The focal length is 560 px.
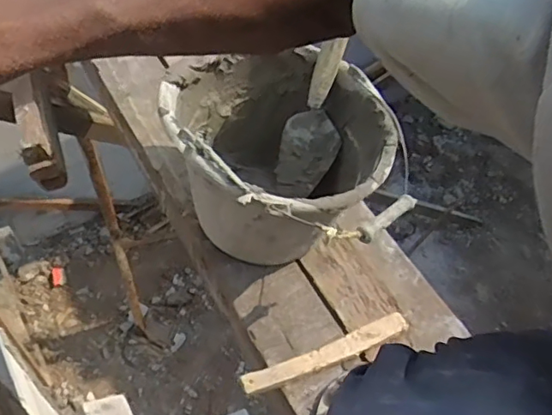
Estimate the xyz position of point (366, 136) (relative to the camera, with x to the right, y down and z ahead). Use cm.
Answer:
(11.6, -9.1, 72.0)

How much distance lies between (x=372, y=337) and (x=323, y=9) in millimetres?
471

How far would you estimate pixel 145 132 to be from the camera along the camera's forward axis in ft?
2.973

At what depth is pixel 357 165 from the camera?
73.8 cm

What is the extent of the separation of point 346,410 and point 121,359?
104.49 inches

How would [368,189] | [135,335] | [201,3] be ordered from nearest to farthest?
[201,3] → [368,189] → [135,335]

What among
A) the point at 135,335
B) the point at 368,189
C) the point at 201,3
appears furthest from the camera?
the point at 135,335

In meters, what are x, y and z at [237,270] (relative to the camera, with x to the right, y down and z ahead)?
(-0.052, 0.086, 0.767)

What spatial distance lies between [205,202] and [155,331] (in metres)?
2.257

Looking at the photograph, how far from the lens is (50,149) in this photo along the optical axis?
3.501 feet

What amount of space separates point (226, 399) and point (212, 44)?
240.3cm

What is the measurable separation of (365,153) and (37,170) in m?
0.675

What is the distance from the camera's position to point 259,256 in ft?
2.499

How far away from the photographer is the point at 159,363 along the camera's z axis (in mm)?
2730

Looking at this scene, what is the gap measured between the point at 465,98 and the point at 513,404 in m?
0.162

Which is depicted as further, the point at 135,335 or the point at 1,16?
the point at 135,335

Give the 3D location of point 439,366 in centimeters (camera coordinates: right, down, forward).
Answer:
(8.9, 8.7, 30.6)

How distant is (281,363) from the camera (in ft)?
2.258

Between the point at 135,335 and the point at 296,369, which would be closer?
the point at 296,369

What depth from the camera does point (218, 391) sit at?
256.6cm

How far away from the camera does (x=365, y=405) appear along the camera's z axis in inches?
11.09

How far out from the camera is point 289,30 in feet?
1.180

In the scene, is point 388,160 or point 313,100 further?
point 313,100
